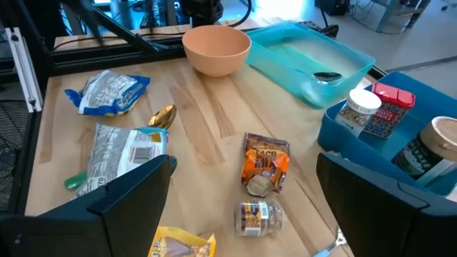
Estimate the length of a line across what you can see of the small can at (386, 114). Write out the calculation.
True size ≈ 9.0 cm
Opposite edges: (380, 136), (395, 88)
Size in the image = sqrt((395 - 380)^2 + (136 - 88)^2) = 50 px
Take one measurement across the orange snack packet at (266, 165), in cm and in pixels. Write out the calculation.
True size ≈ 6.5 cm
Opposite edges: (243, 163), (287, 167)
Size in the image = sqrt((287 - 243)^2 + (167 - 163)^2) = 44 px
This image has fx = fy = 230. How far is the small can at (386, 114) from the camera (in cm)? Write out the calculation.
Distance from the camera = focal length * true size / size in the image = 230 * 9.0 / 50 = 41.4 cm
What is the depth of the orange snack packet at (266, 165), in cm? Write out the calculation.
Distance from the camera = focal length * true size / size in the image = 230 * 6.5 / 44 = 34.0 cm
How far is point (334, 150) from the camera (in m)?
0.380
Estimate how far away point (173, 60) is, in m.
0.571
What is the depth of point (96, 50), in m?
0.543
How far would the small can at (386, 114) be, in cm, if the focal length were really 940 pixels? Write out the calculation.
Distance from the camera = focal length * true size / size in the image = 940 * 9.0 / 50 = 169.2 cm
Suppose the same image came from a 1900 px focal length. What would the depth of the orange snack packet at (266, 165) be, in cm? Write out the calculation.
Distance from the camera = focal length * true size / size in the image = 1900 * 6.5 / 44 = 280.7 cm
